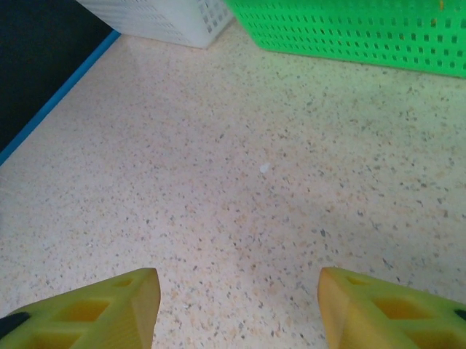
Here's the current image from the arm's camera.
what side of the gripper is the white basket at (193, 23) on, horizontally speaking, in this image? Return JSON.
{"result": "left"}
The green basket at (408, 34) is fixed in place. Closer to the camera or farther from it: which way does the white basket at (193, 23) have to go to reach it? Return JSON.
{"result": "closer"}
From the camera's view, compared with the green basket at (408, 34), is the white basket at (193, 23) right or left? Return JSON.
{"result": "left"}
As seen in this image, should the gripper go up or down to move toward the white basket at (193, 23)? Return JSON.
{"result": "up"}
